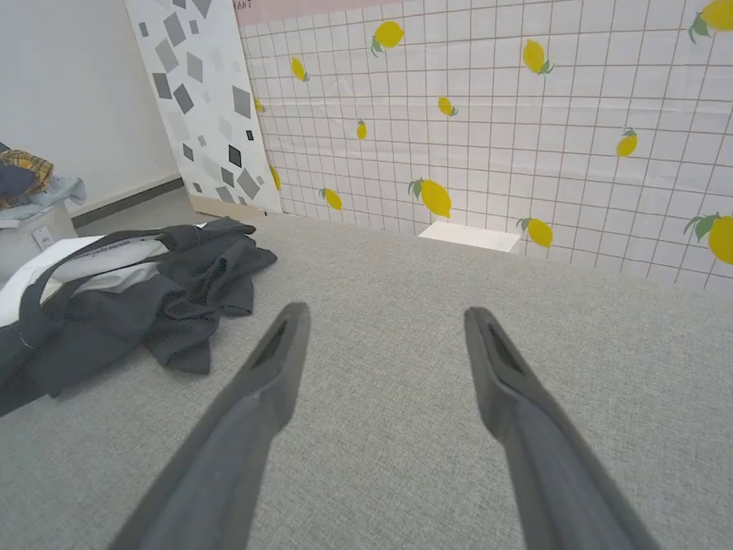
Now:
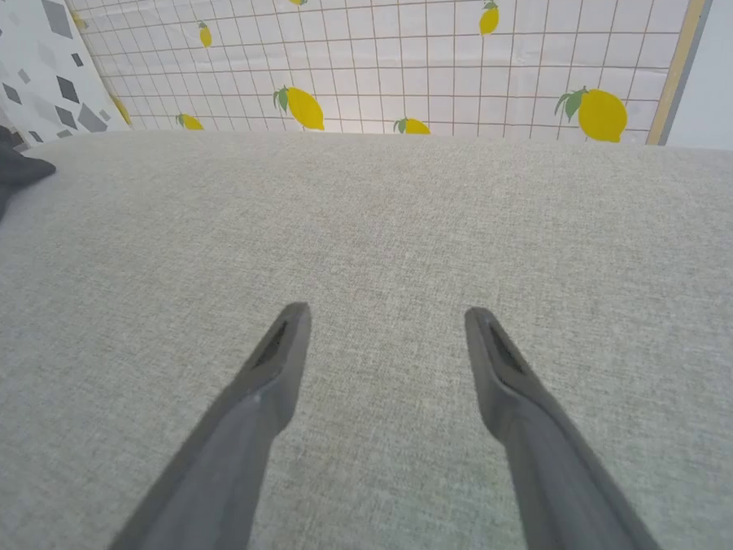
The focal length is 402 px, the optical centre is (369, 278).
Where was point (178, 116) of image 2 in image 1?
[322, 190]
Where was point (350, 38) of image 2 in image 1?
[489, 146]
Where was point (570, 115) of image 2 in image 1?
[700, 236]
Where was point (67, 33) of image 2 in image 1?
[247, 114]
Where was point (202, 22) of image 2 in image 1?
[362, 120]
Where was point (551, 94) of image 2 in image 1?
[682, 215]
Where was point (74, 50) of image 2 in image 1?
[249, 128]
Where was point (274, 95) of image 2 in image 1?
[410, 184]
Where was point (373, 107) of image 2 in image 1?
[500, 205]
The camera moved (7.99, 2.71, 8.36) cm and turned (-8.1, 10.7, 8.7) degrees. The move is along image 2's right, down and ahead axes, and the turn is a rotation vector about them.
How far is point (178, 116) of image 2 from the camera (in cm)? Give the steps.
In image 1: (322, 190)
Lens distortion: small
Corrected for the turn = (322, 190) rotated by (8.1, -10.7, -8.7) degrees = (221, 138)
Disparity in x = 221 - 178 = 43 px
Pixels from centre = 221 - 369 = -148 px
Depth = (focal length × move right - pixels from centre × move ahead) / disparity = (402 × 7.99 - (-148) × 8.36) / 43 = (3211.98 - (-1237.28)) / 43 = 4449.26 / 43 = 103.5 cm
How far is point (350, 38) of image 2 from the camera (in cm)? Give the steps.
In image 1: (489, 146)
Lens distortion: small
Corrected for the turn = (489, 146) rotated by (8.1, -10.7, -8.7) degrees = (390, 74)
Disparity in x = 390 - 350 = 40 px
Pixels from centre = 390 - 369 = 21 px
Depth = (focal length × move right - pixels from centre × move ahead) / disparity = (402 × 7.99 - 21 × 8.36) / 40 = (3211.98 - 175.56) / 40 = 3036.42 / 40 = 75.9 cm
